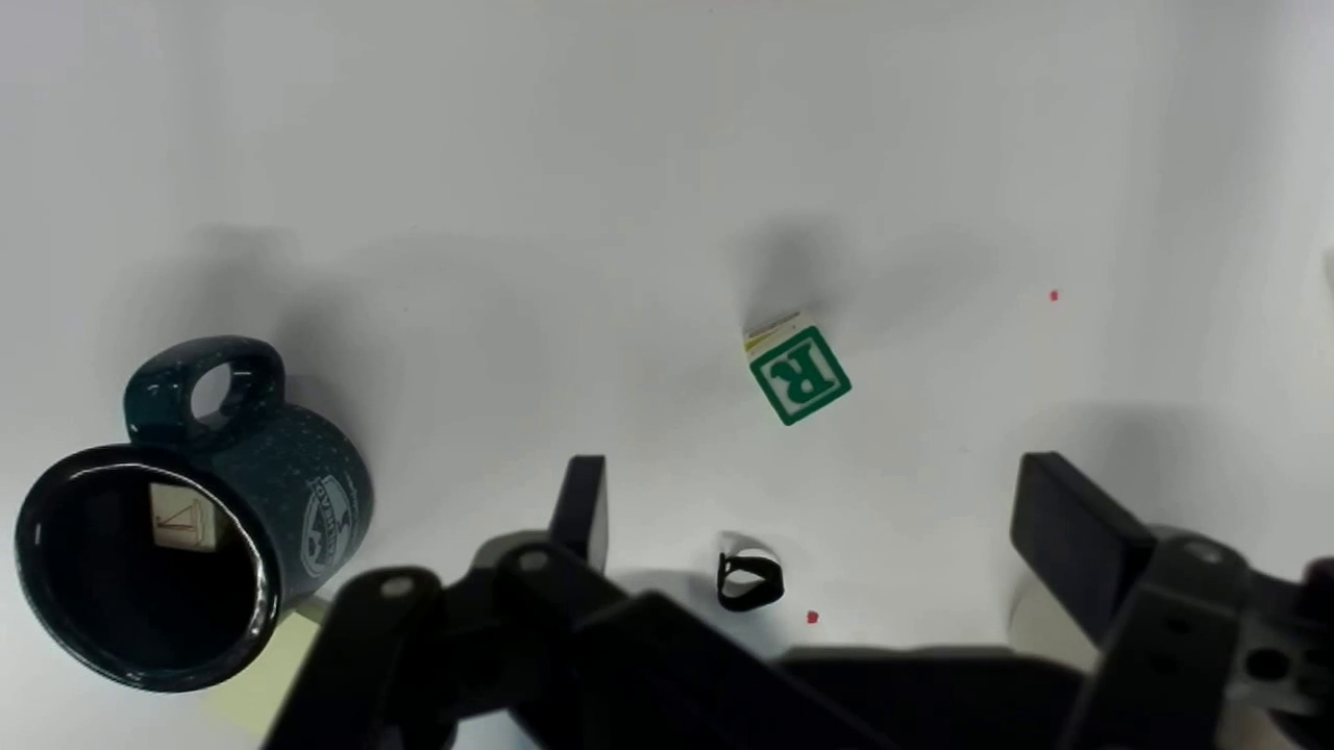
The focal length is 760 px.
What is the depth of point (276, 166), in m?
0.350
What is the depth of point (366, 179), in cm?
34.8
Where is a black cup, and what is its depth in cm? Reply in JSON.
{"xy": [309, 469], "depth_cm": 33.8}
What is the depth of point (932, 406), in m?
0.352
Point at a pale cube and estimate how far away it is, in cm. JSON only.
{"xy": [182, 518], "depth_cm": 34.6}
